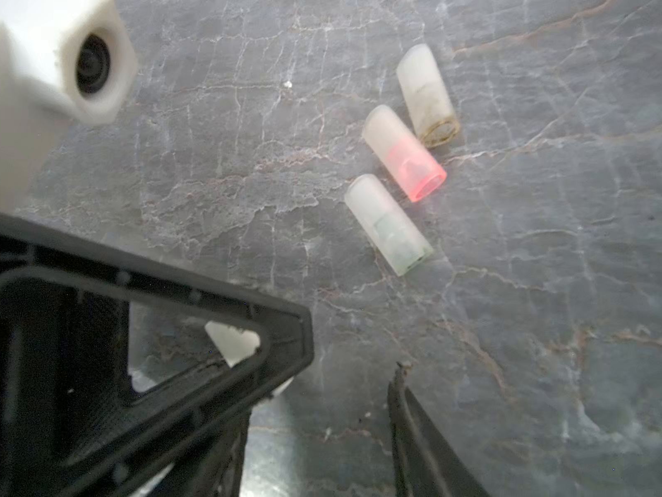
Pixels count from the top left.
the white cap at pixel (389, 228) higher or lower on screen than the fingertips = higher
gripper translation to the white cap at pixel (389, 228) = 0.027 metres right; 0.047 metres up; 0.028 metres forward
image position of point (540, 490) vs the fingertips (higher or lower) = lower
